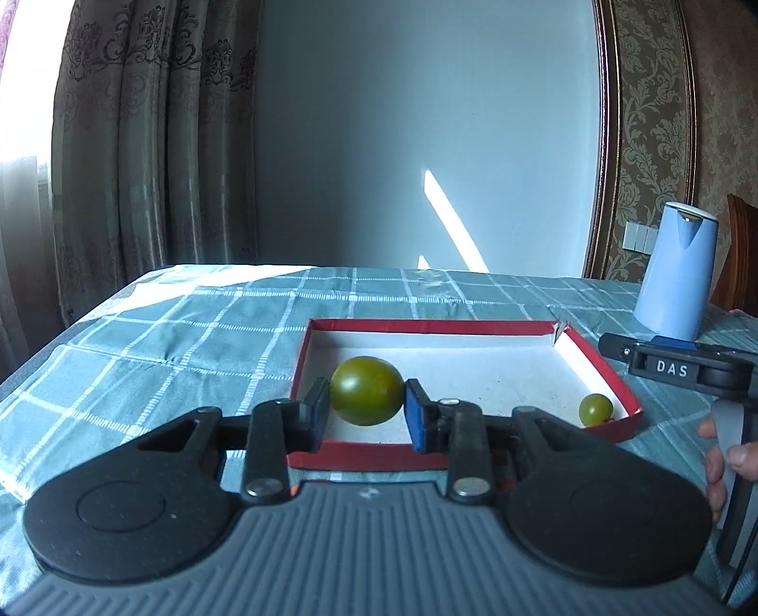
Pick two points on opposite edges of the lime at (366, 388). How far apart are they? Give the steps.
Real size ≈ 2.8 cm
Edge pixels: (364, 425), (369, 356)
Apparent size = sqrt((369 - 364)^2 + (425 - 356)^2) = 69 px
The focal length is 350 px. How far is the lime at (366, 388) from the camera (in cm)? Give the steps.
Depth = focal length * real size / apparent size = 350 * 2.8 / 69 = 14.2 cm
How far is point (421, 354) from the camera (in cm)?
39.5
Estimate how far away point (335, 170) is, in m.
1.204
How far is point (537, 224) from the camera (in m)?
1.079
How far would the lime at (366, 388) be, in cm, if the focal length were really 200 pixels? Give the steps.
Depth = focal length * real size / apparent size = 200 * 2.8 / 69 = 8.1 cm
